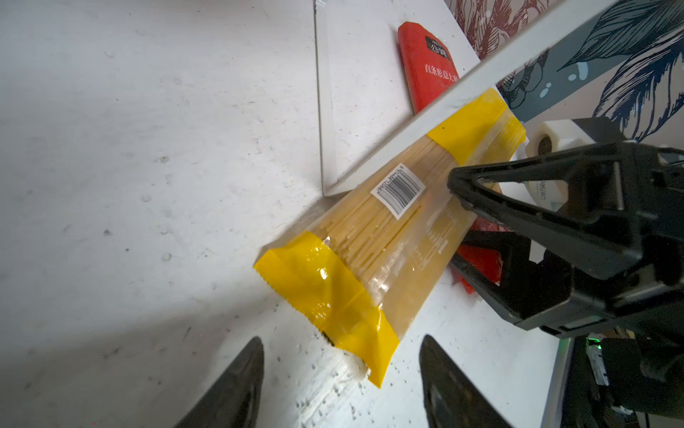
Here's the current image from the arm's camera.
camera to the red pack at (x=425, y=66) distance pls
approx. 27.0 centimeters
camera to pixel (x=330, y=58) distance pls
approx. 22.5 centimeters
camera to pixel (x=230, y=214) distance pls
approx. 13.4 centimeters
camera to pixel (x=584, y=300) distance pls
approx. 12.4 centimeters
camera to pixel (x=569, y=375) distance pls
approx. 24.4 centimeters
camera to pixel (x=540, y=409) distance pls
approx. 21.1 centimeters
